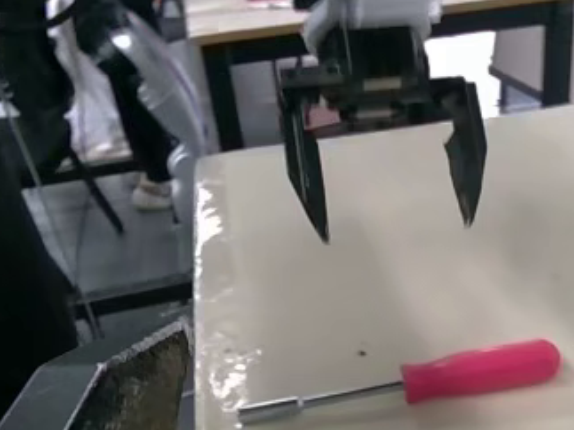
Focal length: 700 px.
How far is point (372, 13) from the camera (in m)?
0.322
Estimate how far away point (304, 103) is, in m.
0.356
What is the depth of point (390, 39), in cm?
33.8
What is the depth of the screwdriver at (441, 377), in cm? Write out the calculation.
True size ≈ 17.3 cm
Endpoints: (239, 410), (560, 358)
Apparent size = √((560 - 239)² + (410 - 358)²) = 325 px
Distance = focal length · true size / apparent size = 700 · 17.3 / 325 = 37.3 cm
